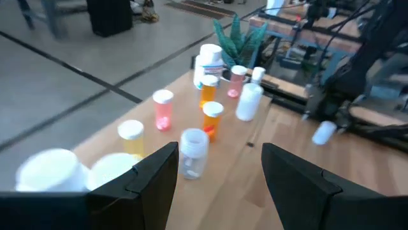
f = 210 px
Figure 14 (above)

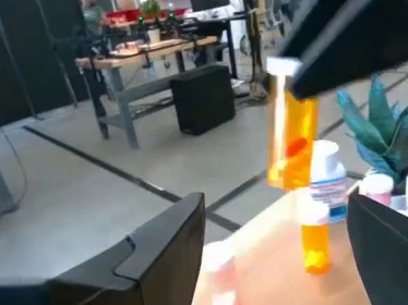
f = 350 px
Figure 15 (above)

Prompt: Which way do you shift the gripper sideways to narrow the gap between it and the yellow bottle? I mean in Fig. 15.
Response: right

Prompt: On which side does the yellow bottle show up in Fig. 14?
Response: left

